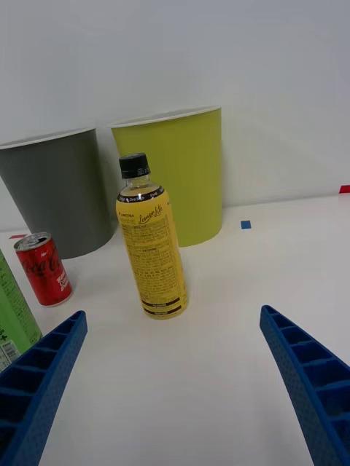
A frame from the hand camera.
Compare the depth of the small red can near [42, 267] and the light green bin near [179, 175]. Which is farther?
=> The light green bin.
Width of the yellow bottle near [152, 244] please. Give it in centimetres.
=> Roughly 6.2cm.
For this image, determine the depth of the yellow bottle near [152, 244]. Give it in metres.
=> Roughly 0.326m.
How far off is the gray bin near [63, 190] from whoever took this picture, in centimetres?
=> Roughly 50.7cm.
